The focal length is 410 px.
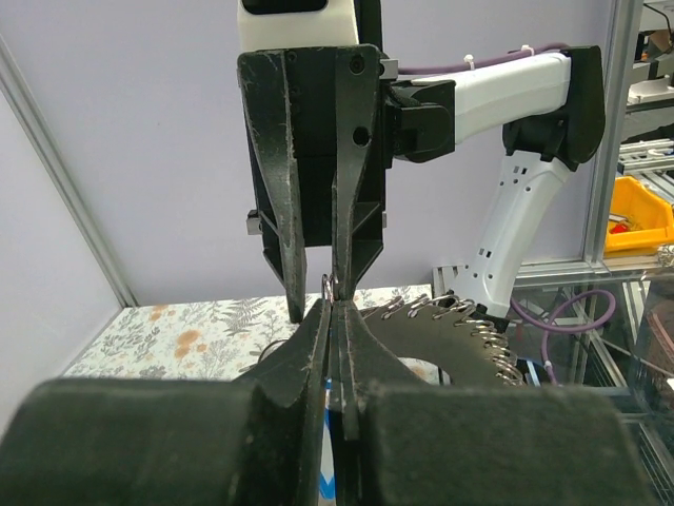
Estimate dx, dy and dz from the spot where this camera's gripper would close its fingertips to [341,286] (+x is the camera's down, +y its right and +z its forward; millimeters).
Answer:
(-8, 5, 12)

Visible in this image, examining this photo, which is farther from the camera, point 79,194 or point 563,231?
point 79,194

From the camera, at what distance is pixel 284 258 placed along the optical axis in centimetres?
16.7

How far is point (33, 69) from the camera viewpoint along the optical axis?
0.749 metres

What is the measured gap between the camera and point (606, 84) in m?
0.628

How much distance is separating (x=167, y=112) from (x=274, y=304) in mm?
423

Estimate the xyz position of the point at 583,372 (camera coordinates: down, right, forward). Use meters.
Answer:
(0.227, 0.487, 0.807)

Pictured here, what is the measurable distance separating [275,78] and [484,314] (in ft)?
1.277

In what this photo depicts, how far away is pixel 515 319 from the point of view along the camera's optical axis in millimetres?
686

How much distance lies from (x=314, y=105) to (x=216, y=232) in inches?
28.92

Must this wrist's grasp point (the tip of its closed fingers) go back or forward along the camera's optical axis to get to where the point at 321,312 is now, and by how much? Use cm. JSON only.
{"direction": "back", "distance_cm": 2.3}

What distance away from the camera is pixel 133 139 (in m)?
0.795

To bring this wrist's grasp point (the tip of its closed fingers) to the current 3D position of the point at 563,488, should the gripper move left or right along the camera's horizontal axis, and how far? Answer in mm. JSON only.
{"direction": "right", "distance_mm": 20}

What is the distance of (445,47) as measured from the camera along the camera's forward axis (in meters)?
0.651

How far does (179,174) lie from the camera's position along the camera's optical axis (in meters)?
0.822

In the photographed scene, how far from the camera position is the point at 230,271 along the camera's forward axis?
92.7cm

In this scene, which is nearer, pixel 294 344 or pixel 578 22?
pixel 294 344

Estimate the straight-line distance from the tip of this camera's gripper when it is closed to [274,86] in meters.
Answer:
0.104

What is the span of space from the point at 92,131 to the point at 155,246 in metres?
0.264

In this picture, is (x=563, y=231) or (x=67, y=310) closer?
(x=563, y=231)

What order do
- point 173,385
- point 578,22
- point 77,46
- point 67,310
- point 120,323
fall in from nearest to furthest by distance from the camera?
1. point 173,385
2. point 578,22
3. point 77,46
4. point 67,310
5. point 120,323

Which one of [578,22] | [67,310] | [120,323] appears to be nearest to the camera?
[578,22]

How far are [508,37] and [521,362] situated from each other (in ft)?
1.639

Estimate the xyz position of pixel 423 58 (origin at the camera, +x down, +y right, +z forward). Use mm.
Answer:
(-326, 137, 663)

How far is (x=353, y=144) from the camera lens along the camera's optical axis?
0.594 ft

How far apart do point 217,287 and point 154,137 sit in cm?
35.2

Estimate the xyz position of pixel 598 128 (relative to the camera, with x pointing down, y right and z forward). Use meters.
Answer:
(-0.143, 0.285, 0.445)
